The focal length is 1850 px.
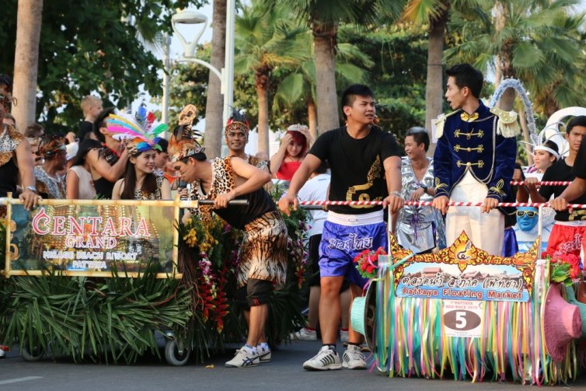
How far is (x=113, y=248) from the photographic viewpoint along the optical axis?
13.9 metres

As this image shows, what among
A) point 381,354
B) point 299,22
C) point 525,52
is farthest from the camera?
point 525,52

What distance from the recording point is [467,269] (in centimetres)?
1261

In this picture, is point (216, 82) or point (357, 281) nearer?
point (357, 281)

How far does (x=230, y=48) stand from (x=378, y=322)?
75.9 feet

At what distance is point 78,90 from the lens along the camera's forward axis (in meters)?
31.3

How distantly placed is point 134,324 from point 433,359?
93.7 inches

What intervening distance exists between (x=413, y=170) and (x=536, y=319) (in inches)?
244

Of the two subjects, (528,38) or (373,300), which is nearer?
(373,300)

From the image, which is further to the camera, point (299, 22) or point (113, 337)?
point (299, 22)

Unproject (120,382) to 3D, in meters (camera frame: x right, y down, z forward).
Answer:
(-1.15, 1.25, 12.37)

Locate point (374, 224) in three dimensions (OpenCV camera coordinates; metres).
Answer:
(0.60, 0.21, 13.70)

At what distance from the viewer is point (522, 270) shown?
1229 centimetres

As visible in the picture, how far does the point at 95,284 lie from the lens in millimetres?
13917

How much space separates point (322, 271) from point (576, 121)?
3606 millimetres

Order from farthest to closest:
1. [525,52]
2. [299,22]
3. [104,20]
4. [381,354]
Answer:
1. [525,52]
2. [299,22]
3. [104,20]
4. [381,354]

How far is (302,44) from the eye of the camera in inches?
2784

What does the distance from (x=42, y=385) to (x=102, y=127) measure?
5468mm

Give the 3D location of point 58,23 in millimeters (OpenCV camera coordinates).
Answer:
(-4013, -2941, 31760)

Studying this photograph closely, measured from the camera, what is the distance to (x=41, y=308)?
13.9 m

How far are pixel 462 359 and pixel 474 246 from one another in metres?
0.89

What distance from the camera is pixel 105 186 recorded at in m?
16.3

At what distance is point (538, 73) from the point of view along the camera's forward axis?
5865cm
